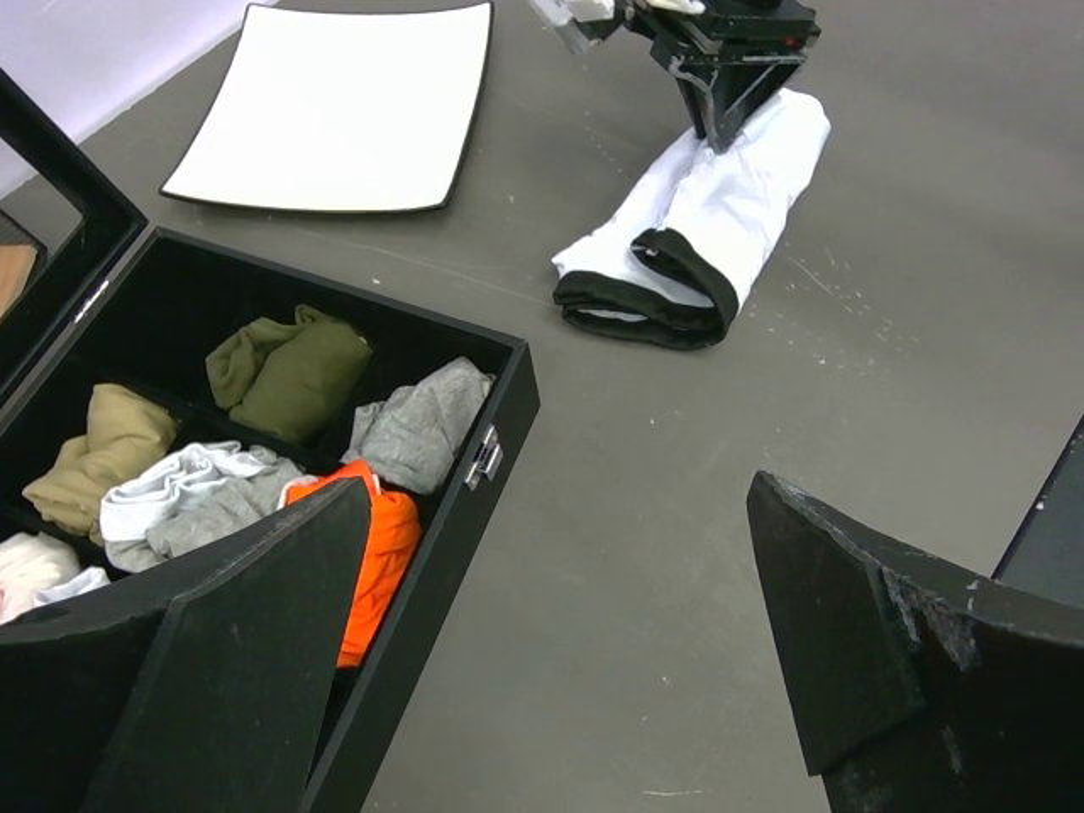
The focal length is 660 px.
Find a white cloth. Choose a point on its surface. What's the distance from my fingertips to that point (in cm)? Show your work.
Where the fingertips would meet: pixel (555, 492), depth ≈ 14.9 cm
White cloth: pixel (187, 475), depth ≈ 33.7 cm
Ahead = object depth - fingertip depth = 33.7 - 14.9 = 18.8 cm
Right of the fingertips ≈ -18.7 cm
Down from the fingertips ≈ 1.5 cm
Distance = √(ahead² + right² + down²) = √(18.8² + (-18.7)² + 1.5²) = 26.6 cm
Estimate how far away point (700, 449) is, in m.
0.38
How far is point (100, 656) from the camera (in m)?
0.06
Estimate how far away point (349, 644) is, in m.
0.29
